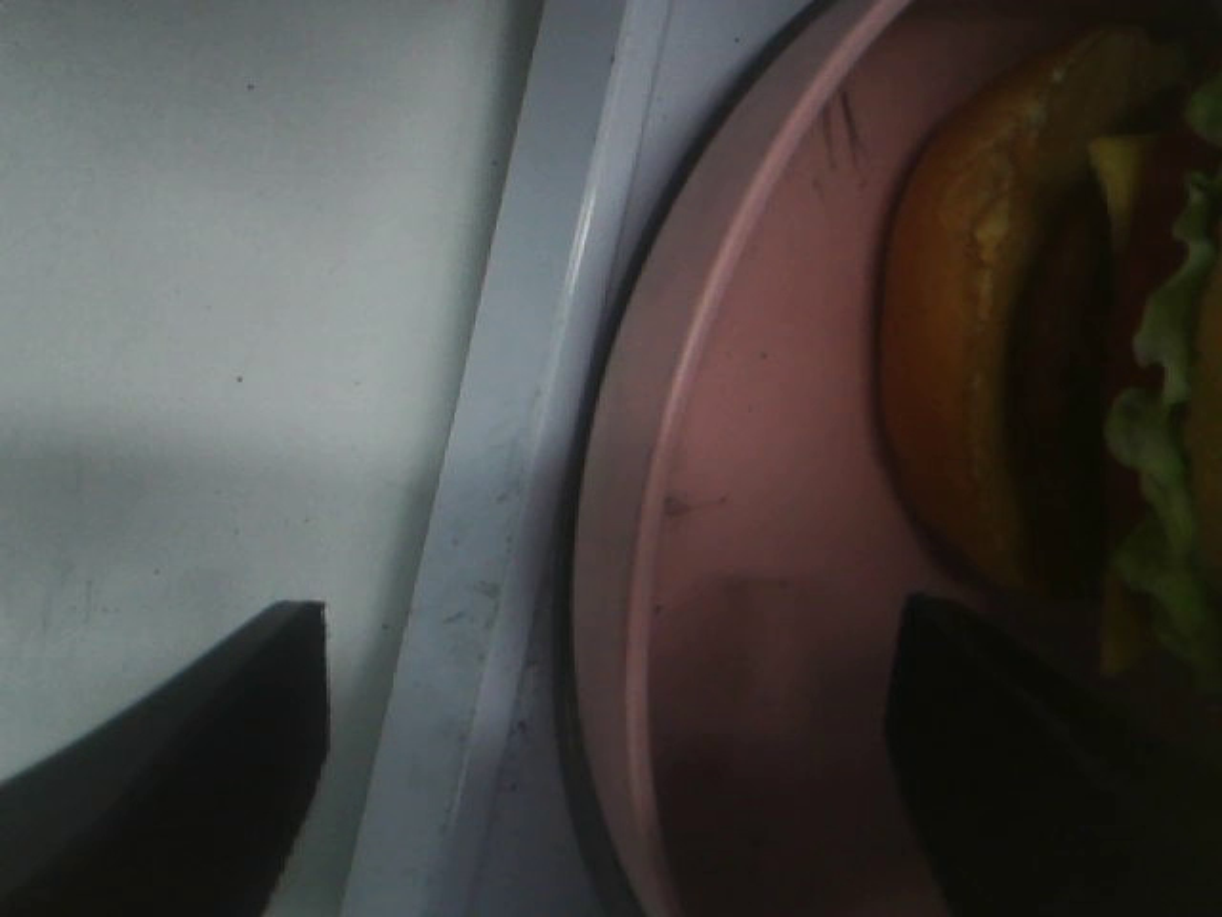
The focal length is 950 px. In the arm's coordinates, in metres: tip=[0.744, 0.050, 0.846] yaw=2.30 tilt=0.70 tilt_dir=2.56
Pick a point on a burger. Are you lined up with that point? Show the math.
Burger: at (1012, 342)
Spot straight below the gripper: (598, 663)
Offset right in the image ≈ 0.094 m
Offset up in the image ≈ 0.036 m
Image right, in the arm's axes = (cos(yaw), sin(yaw)) = (cos(2.30), sin(2.30)) = (-0.666, 0.746)
Image up, in the arm's axes = (-sin(yaw), cos(yaw)) = (-0.746, -0.666)
Move = offset right × image right + offset up × image up = 0.094 × (-0.666, 0.746) + 0.036 × (-0.746, -0.666) = (-0.089, 0.046) m
Goal = tip + move = (0.744, 0.050) + (-0.089, 0.046) = (0.655, 0.096) m
Length of the move = √((-0.089)² + 0.046²) = 0.100 m
Lined up (within 0.02 m)? 0.100 ≥ 0.02, so no
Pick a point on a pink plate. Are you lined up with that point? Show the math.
Pink plate: at (766, 574)
Spot straight below the gripper: (598, 663)
Offset right in the image ≈ 0.063 m
Offset up in the image ≈ -0.009 m (as if seen from straight overhead; perspective puts the point's pixel above the landing spot)
Image right, in the arm's axes = (cos(yaw), sin(yaw)) = (cos(2.30), sin(2.30)) = (-0.666, 0.746)
Image up, in the arm's axes = (-sin(yaw), cos(yaw)) = (-0.746, -0.666)
Move = offset right × image right + offset up × image up = 0.063 × (-0.666, 0.746) + (-0.009) × (-0.746, -0.666) = (-0.035, 0.053) m
Goal = tip + move = (0.744, 0.050) + (-0.035, 0.053) = (0.709, 0.103) m
Length of the move = √((-0.035)² + 0.053²) = 0.064 m
Lined up (within 0.02 m)? 0.064 ≥ 0.02, so no
